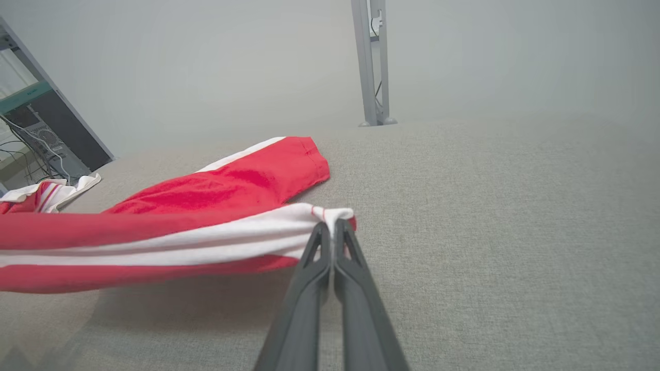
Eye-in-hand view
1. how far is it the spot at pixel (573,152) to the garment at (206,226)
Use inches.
roughly 16.5 in
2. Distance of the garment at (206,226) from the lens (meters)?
roughly 0.127 m
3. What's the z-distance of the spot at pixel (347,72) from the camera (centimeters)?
roughly 66.6 cm
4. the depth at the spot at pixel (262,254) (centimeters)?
roughly 11.9 cm
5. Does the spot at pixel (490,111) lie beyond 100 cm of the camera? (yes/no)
no
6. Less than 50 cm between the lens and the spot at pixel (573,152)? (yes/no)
yes
